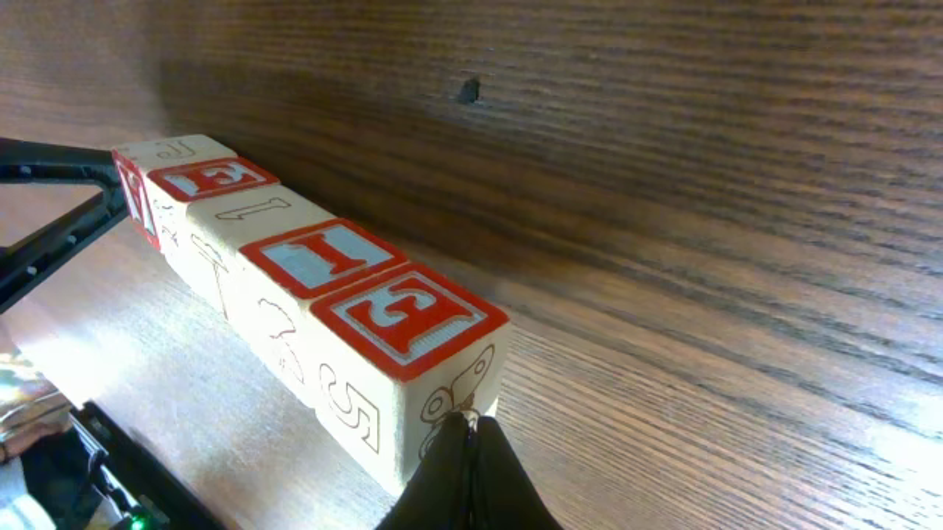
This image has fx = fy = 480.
Query: how wide would u say the red-lettered wooden cube at <407, 336> is
Result: ~4.3 cm.
Query: How far away does the red-lettered wooden cube at <407, 336> sit from the point where this was shot?
Result: ~9.1 cm.
